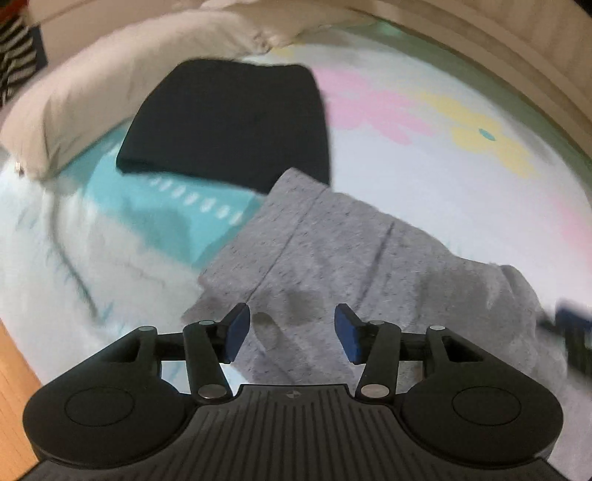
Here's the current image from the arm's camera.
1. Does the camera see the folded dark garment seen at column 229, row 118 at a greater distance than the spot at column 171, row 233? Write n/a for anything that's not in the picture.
Yes
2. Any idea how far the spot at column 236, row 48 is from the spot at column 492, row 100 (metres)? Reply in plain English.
Around 0.713 m, point to point.
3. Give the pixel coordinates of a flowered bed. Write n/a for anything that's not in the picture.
column 426, row 178
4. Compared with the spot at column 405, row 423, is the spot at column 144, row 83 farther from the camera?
Yes
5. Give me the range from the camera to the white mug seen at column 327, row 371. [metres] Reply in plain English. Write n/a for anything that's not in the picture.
n/a
